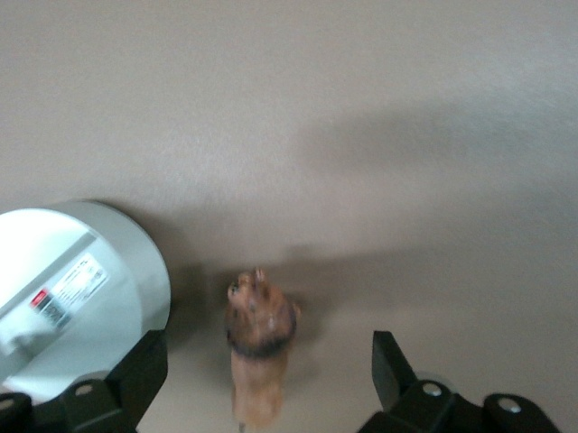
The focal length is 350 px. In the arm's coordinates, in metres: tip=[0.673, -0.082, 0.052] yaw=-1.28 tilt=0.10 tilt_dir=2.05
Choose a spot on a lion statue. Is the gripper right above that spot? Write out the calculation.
Lion statue: at (260, 343)
Spot straight below the gripper: (269, 352)
Offset right in the image: about -0.002 m
Offset up in the image: about 0.011 m
Image right, in the arm's axes = (cos(yaw), sin(yaw)) = (cos(-1.28), sin(-1.28)) = (0.287, -0.958)
Image up, in the arm's axes = (-sin(yaw), cos(yaw)) = (0.958, 0.287)
Move = offset right * image right + offset up * image up = -0.002 * (0.287, -0.958) + 0.011 * (0.958, 0.287) = (0.010, 0.005) m
Goal = tip + move = (0.673, -0.082) + (0.010, 0.005) = (0.683, -0.077) m
Length of the move = sqrt(0.010^2 + 0.005^2) = 0.011 m
Lined up (within 0.02 m)? 0.011 < 0.02, so yes
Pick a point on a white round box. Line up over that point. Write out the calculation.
White round box: at (81, 280)
Spot straight below the gripper: (269, 352)
Offset right in the image: about -0.114 m
Offset up in the image: about 0.026 m
Image right, in the arm's axes = (cos(yaw), sin(yaw)) = (cos(-1.28), sin(-1.28)) = (0.287, -0.958)
Image up, in the arm's axes = (-sin(yaw), cos(yaw)) = (0.958, 0.287)
Move = offset right * image right + offset up * image up = -0.114 * (0.287, -0.958) + 0.026 * (0.958, 0.287) = (-0.008, 0.117) m
Goal = tip + move = (0.673, -0.082) + (-0.008, 0.117) = (0.665, 0.035) m
Length of the move = sqrt((-0.008)^2 + 0.117^2) = 0.117 m
Lined up before the move (within 0.02 m)? 0.117 >= 0.02, so no
